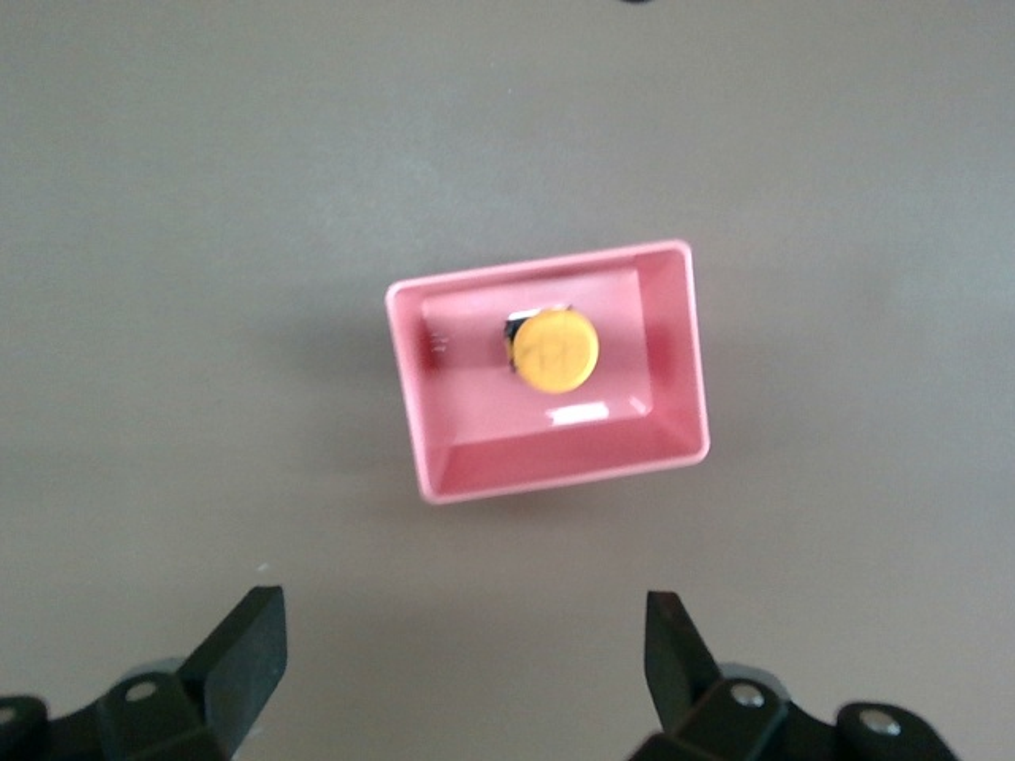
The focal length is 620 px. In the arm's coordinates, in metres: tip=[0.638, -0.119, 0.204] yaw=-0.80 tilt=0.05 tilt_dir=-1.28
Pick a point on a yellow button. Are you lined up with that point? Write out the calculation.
Yellow button: pixel (555, 347)
Going straight down, the gripper lands at: (474, 435)
Error right in the image ≈ 0.038 m
Error up in the image ≈ 0.058 m
Image right, in the arm's axes = (cos(yaw), sin(yaw)) = (cos(-0.80), sin(-0.80)) = (0.697, -0.717)
Image up, in the arm's axes = (-sin(yaw), cos(yaw)) = (0.717, 0.697)
Move = error right · image right + error up · image up = 0.038 · (0.697, -0.717) + 0.058 · (0.717, 0.697) = (0.068, 0.013) m
New position = tip + move = (0.638, -0.119) + (0.068, 0.013) = (0.706, -0.106) m
Distance to move = √(0.068² + 0.013²) = 0.069 m
Lined up (within 0.02 m)? 0.069 ≥ 0.02, so no
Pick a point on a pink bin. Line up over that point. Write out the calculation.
Pink bin: pixel (492, 435)
Going straight down, the gripper lands at: (474, 435)
Error right in the image ≈ 0.011 m
Error up in the image ≈ -0.001 m
Image right, in the arm's axes = (cos(yaw), sin(yaw)) = (cos(-0.80), sin(-0.80)) = (0.697, -0.717)
Image up, in the arm's axes = (-sin(yaw), cos(yaw)) = (0.717, 0.697)
Move = error right · image right + error up · image up = 0.011 · (0.697, -0.717) + (-0.001) · (0.717, 0.697) = (0.007, -0.009) m
New position = tip + move = (0.638, -0.119) + (0.007, -0.009) = (0.645, -0.128) m
Distance to move = √(0.007² + (-0.009)²) = 0.011 m
Lined up already (within 0.02 m)? 0.011 < 0.02, so yes
